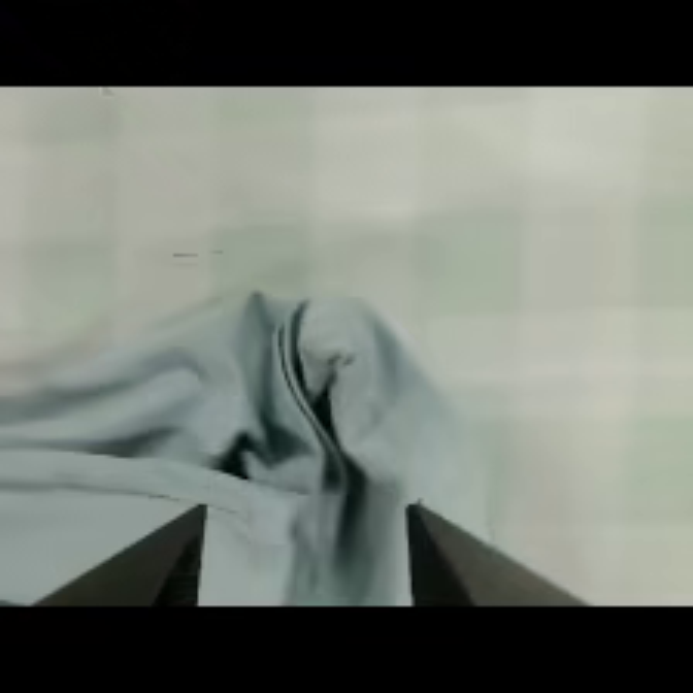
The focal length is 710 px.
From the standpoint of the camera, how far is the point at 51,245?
0.295m

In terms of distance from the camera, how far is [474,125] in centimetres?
26.7

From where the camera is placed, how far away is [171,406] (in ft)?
0.917

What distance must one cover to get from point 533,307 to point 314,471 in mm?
102

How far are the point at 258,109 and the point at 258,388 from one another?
0.111m

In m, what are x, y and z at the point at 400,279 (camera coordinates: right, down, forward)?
(0.038, -0.040, 0.272)

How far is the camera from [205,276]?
0.933 ft

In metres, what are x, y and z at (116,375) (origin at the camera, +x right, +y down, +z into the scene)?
(-0.074, -0.004, 0.285)

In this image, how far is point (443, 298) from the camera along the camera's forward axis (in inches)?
10.60

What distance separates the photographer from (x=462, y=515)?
264mm

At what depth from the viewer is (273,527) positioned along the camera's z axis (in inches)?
10.61

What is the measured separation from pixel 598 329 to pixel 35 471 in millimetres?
226

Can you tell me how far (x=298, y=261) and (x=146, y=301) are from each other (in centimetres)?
6.4

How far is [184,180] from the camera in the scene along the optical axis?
28.7 centimetres

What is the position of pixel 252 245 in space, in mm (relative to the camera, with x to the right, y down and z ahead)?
(-19, -55, 282)

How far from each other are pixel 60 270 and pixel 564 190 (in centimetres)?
20.1

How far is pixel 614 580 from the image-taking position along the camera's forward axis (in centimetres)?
25.7

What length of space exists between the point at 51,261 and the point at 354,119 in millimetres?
136
